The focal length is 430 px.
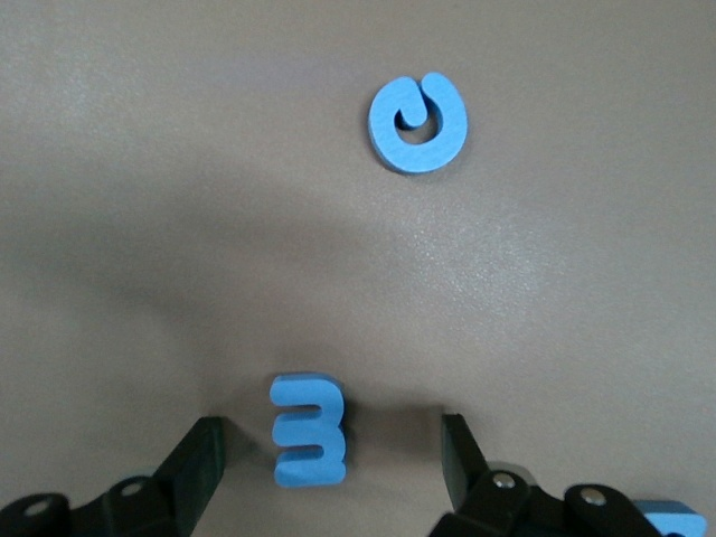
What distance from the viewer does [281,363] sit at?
0.148 meters

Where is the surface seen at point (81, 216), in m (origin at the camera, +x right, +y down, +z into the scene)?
(-0.092, -0.018, 0.141)

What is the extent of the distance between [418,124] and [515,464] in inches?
4.92

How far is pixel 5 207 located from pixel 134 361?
0.212ft

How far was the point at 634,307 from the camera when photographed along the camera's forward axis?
0.157 meters

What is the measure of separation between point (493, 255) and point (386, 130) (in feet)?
0.186

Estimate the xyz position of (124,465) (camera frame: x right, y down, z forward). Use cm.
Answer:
(-8.0, 6.7, 14.6)

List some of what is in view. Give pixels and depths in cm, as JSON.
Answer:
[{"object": "blue letter", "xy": [308, 446], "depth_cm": 14.8}]

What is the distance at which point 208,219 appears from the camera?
0.144 meters

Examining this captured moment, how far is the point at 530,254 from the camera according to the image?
153 mm

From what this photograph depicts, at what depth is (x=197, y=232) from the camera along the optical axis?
0.144m

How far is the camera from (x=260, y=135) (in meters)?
0.143

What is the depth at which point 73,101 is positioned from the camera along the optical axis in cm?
13.8

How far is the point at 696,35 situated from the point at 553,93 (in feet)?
0.185

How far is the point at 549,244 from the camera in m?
0.153

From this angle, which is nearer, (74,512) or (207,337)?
(74,512)

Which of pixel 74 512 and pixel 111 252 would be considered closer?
pixel 74 512
